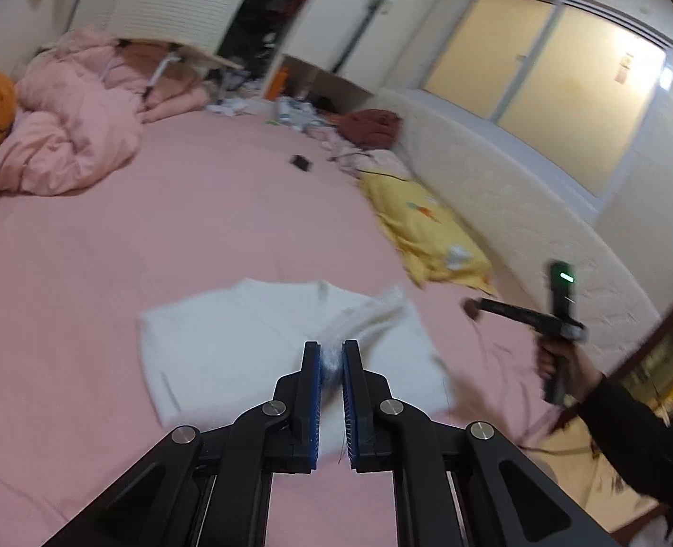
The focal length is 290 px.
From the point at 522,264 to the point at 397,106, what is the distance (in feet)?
3.72

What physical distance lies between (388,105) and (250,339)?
64.68 inches

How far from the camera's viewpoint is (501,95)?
3.285ft

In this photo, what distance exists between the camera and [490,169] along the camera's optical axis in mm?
1018

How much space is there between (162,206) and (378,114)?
1.29 meters

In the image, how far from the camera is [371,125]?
1360 millimetres

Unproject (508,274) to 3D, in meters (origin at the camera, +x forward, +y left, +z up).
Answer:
(0.946, -0.637, -0.005)

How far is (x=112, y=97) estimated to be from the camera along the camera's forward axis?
459 mm

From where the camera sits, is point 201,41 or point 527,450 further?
point 201,41

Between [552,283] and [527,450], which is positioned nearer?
[552,283]

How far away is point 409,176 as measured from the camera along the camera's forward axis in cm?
131.0

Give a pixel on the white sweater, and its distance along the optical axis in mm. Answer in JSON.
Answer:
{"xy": [235, 332], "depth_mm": 367}

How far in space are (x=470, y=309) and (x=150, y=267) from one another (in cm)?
76.3

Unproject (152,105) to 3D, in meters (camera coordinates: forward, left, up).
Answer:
(0.749, 0.640, 0.594)

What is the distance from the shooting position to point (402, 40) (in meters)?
1.35

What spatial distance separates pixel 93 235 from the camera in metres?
0.35

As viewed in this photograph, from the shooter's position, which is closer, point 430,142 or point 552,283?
point 552,283

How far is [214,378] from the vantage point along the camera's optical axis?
0.981 ft
